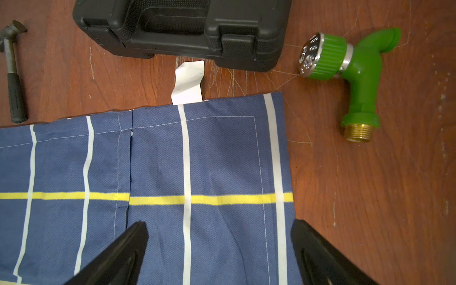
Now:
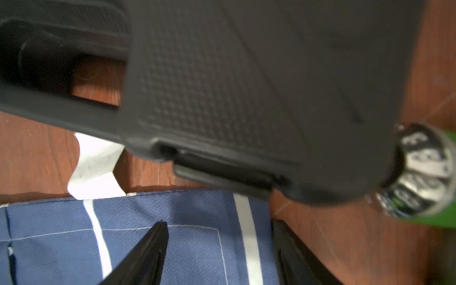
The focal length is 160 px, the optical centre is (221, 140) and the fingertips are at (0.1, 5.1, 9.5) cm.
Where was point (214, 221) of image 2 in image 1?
[252, 112]
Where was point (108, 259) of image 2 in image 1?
[188, 137]
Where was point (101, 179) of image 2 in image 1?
[192, 89]
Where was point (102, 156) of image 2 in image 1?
[191, 77]
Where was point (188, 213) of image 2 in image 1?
[237, 110]
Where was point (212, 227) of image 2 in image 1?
[250, 116]
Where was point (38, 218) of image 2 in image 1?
[148, 116]
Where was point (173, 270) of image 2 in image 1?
[227, 141]
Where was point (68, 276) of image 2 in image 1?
[161, 150]
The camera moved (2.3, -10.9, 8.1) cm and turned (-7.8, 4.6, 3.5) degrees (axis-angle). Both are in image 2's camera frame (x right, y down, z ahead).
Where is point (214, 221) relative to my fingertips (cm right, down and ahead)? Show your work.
Match in image 1: (252, 112)
Lens distortion: small
With the camera's turn undone = (252, 112) rotated by (7.8, -4.6, -3.5) degrees = (237, 88)
Parallax in y = 88 - 221 = -133 px
Pixels from centre = 88 - 140 = -52 px
Depth = (focal length * move down - pixels from centre * move ahead) / parallax = (160 * (-10.9) - (-52) * 8.1) / (-133) = (-1744 - (-421.2)) / (-133) = -1322.8 / (-133) = 9.9 cm
Right of the camera: about -0.5 cm
Down from the camera: about 4.6 cm
Offset = (right, down, depth) - fingertips = (-0.5, 4.6, 9.9) - (0.1, 5.1, 9.5) = (-0.6, -0.5, 0.4) cm
If I closed now, would that point be between the fingertips? maybe
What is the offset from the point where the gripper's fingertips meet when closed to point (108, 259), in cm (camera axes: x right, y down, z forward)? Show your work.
Match in image 1: (188, 137)
Lens distortion: small
With the camera's turn undone = (188, 137) rotated by (7.8, -4.6, -3.5) degrees = (173, 117)
Parallax in y = 117 - 259 = -142 px
Pixels from centre = 117 - 140 = -23 px
Depth = (focal length * move down - pixels from centre * move ahead) / parallax = (160 * (-10.9) - (-23) * 8.1) / (-142) = (-1744 - (-186.3)) / (-142) = -1557.7 / (-142) = 11.0 cm
Right of the camera: about -7.8 cm
Down from the camera: about 7.7 cm
Offset = (right, down, depth) - fingertips = (-7.8, 7.7, 11.0) - (0.1, 5.1, 9.5) = (-7.9, 2.6, 1.5) cm
If I closed now, would that point be between the fingertips? no
